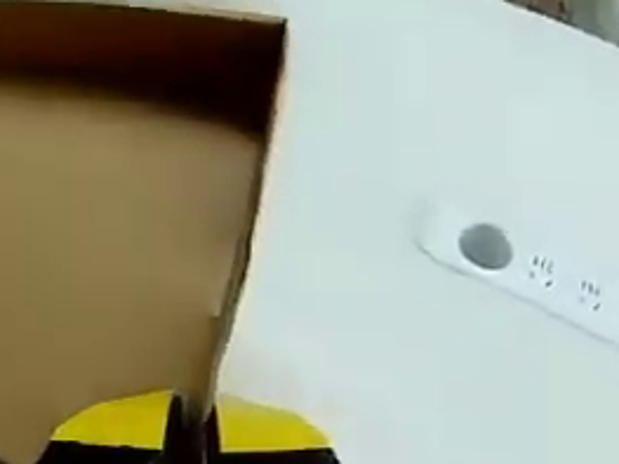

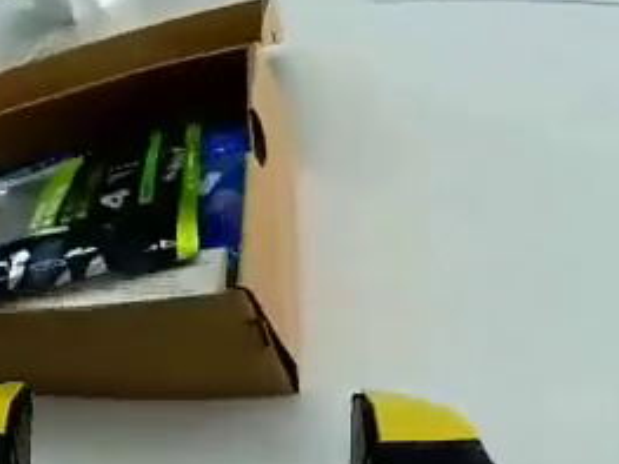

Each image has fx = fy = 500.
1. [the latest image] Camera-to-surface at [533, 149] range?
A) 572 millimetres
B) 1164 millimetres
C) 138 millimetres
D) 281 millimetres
D
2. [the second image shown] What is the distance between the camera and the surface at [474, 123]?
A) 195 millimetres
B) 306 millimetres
B
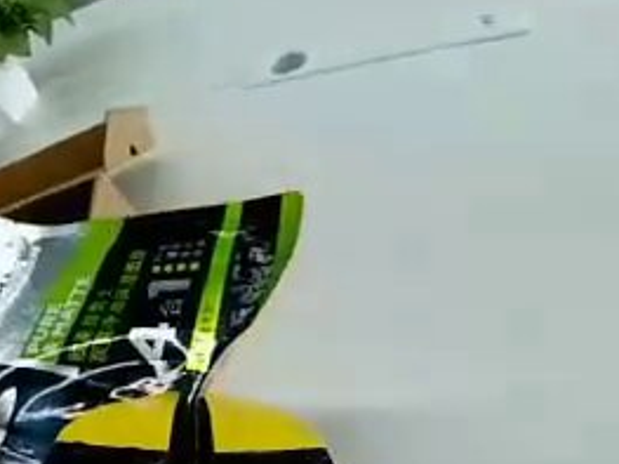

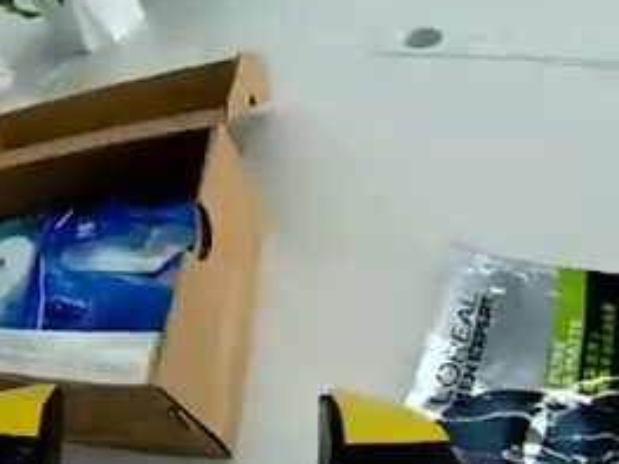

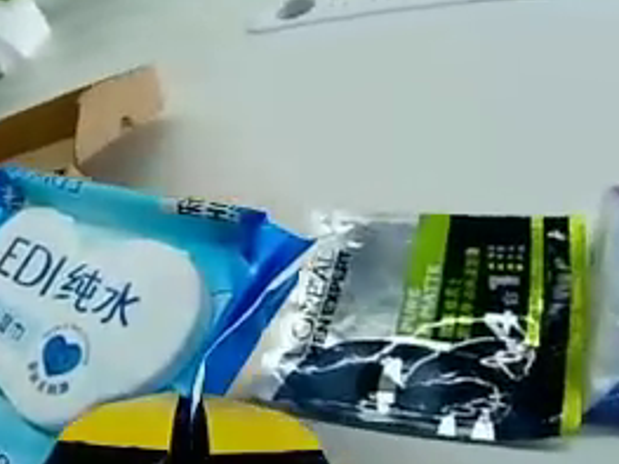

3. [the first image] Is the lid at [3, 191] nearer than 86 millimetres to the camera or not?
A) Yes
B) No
B
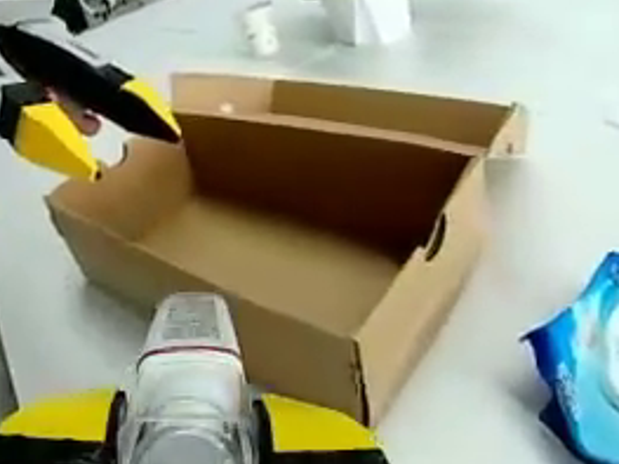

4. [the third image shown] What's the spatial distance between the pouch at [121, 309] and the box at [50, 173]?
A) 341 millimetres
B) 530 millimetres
A
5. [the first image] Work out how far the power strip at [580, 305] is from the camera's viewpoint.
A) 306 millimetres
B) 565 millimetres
A
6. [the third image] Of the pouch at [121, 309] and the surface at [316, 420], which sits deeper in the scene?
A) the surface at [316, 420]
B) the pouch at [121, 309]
A
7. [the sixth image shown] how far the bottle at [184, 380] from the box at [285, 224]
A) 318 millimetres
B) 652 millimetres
A
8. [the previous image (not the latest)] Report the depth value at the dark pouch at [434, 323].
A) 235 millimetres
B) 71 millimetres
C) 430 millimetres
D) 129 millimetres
A
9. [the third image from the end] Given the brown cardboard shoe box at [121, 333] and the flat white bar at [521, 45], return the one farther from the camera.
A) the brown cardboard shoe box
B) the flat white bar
B
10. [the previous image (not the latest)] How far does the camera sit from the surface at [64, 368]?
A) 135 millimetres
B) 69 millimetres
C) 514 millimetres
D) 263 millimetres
A
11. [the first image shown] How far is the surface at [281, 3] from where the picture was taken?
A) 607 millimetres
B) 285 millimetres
A
